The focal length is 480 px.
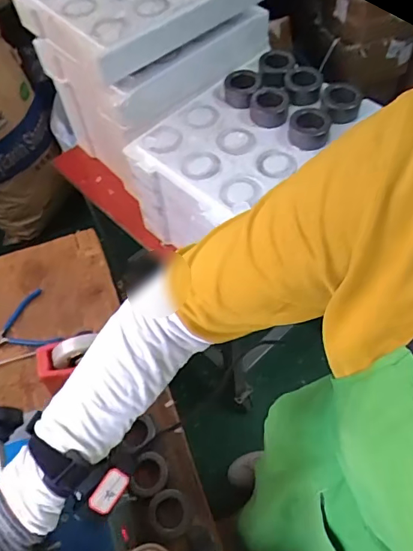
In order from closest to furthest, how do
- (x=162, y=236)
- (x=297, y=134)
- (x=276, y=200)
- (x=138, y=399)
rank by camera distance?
(x=276, y=200) → (x=138, y=399) → (x=297, y=134) → (x=162, y=236)

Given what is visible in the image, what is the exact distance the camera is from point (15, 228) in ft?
6.00

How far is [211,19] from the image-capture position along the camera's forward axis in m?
0.93

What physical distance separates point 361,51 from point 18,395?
6.702 feet

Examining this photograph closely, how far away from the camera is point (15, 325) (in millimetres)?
953

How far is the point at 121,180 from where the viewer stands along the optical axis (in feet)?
3.66

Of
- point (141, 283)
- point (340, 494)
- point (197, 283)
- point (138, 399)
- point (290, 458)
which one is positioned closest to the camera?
point (197, 283)

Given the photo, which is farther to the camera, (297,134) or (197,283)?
(297,134)

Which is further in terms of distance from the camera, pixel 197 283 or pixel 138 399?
pixel 138 399

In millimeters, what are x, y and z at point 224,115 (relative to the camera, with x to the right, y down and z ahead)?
(32, -295, 881)

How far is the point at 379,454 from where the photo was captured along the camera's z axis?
1.072 feet

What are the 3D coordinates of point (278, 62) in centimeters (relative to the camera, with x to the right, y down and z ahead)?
(13.5, -40.2, 90.1)

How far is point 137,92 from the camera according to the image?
2.902 feet

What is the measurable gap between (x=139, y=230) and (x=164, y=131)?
0.26m

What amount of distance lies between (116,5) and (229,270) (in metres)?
0.67

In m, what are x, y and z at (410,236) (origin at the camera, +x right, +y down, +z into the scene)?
(0.107, -0.020, 0.251)

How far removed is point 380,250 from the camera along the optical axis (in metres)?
0.26

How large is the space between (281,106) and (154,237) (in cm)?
36.7

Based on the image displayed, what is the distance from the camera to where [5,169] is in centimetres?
160.7

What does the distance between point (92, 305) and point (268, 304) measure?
2.267 feet

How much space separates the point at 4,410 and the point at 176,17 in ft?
2.41

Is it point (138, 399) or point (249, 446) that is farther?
point (249, 446)

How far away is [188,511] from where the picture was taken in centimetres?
75.7
